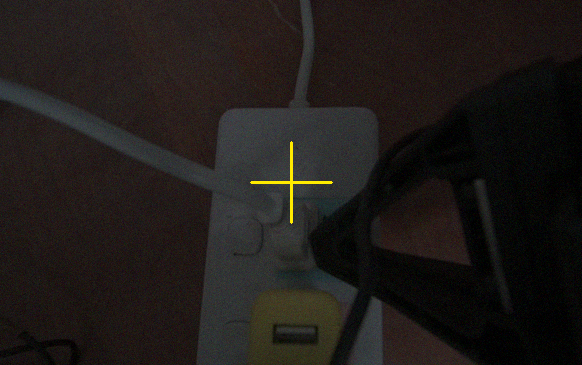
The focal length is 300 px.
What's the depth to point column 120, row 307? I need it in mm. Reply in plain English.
Roughly 167 mm.
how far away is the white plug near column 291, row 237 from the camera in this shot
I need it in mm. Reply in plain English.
Approximately 117 mm.
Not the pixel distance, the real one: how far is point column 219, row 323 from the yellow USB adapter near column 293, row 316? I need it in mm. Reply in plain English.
Estimated: 64 mm.
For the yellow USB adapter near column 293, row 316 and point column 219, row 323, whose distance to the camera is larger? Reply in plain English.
Point column 219, row 323 lies farther out.
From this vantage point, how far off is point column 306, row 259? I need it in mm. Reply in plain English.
The camera is 126 mm from point column 306, row 259.
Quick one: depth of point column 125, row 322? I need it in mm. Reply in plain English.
Maybe 164 mm.
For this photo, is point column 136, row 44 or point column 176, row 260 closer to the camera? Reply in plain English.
That would be point column 176, row 260.
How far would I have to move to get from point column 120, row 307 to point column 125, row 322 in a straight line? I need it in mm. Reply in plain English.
8 mm
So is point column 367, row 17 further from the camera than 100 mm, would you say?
yes
